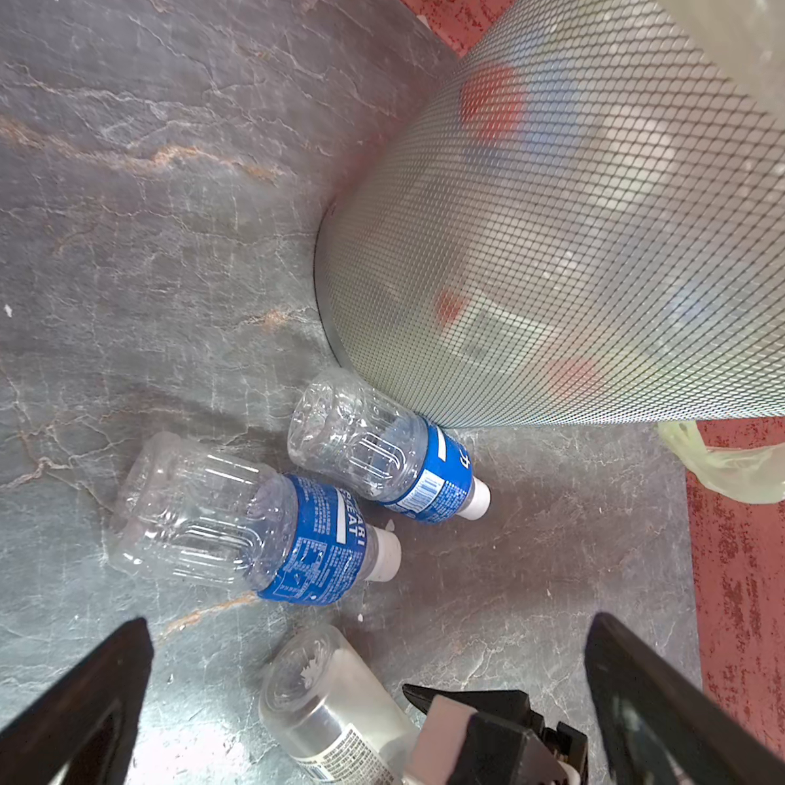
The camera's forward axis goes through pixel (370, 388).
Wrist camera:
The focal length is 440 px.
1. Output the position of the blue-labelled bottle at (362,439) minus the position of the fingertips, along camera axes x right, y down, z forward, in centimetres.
[-0.3, -2.3, 16.8]
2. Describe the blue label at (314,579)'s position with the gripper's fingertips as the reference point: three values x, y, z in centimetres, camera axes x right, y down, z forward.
[-2.7, 4.3, 13.8]
